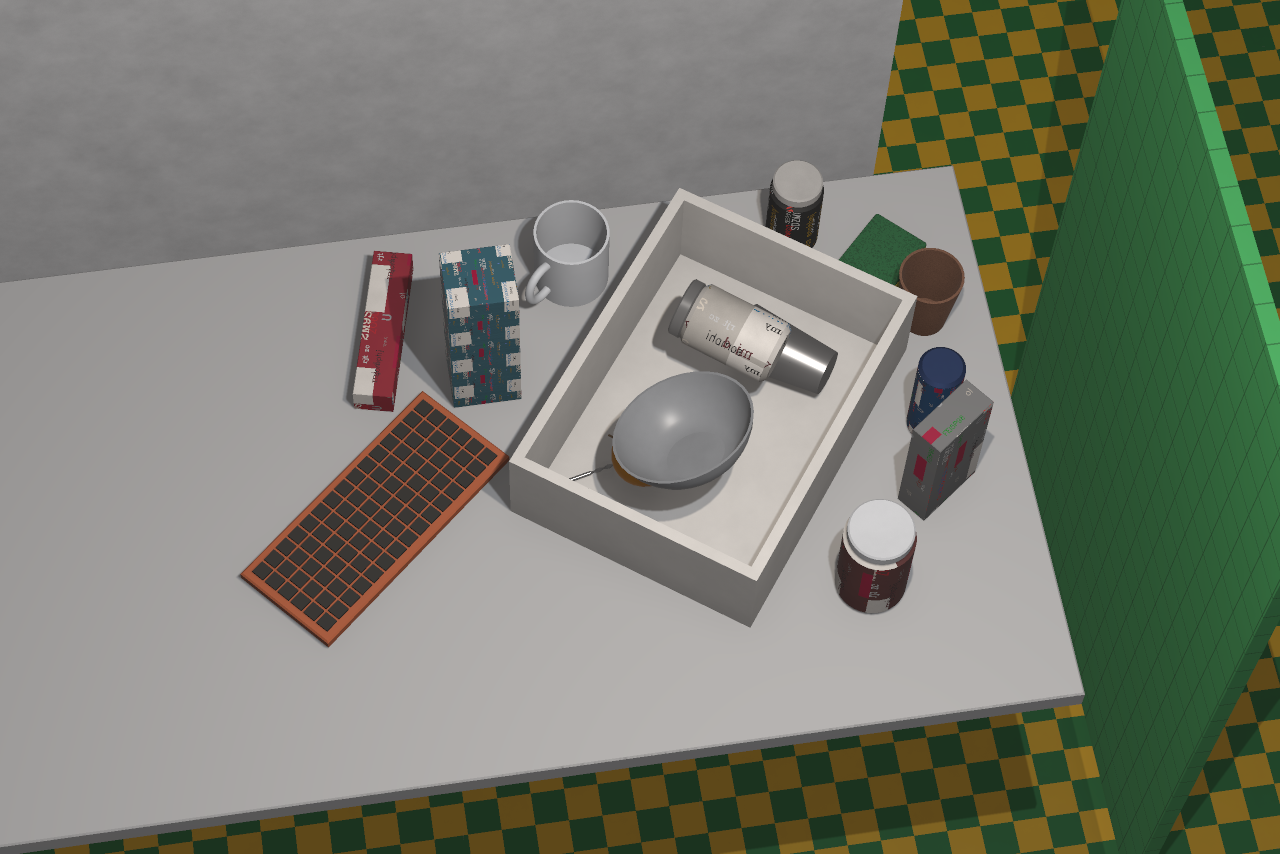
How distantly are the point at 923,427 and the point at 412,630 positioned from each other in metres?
0.598

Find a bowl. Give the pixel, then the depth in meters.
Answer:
(684, 430), 3.254 meters

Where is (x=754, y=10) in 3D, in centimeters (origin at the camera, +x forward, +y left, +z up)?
(371.1, -14.4, 52.4)

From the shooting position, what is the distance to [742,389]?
320.2 centimetres

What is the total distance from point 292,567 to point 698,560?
0.451m

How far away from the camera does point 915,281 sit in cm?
340.2

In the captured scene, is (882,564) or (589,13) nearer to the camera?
(882,564)

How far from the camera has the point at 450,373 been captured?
3.314 m

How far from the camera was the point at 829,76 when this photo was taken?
386.8cm

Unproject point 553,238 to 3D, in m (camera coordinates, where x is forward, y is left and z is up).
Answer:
(3.434, 0.101, 0.220)

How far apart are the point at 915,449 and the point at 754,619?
25.7 cm

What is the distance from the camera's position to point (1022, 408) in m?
4.044

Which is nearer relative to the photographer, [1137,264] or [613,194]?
[1137,264]

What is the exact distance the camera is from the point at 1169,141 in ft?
10.436

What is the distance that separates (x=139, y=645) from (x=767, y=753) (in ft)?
3.276

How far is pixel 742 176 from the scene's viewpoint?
4049mm

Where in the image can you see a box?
[383, 331]

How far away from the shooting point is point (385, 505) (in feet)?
10.737

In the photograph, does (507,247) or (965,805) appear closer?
(507,247)
